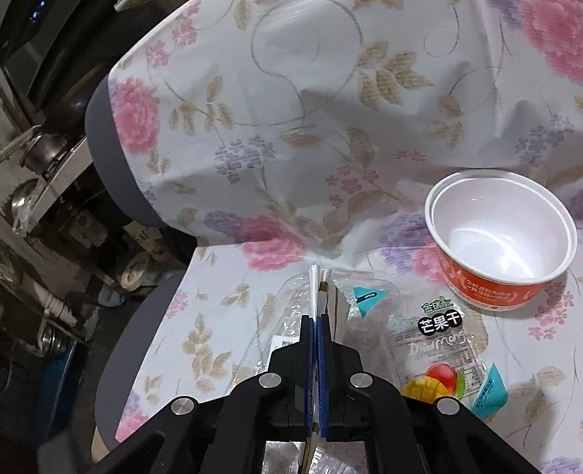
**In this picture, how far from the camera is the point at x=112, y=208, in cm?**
119.0cm.

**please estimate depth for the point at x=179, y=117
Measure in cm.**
28.3cm.

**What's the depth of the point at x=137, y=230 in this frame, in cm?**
106.7cm.

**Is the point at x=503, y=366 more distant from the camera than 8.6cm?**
Yes.

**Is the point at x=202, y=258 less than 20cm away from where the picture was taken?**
No.

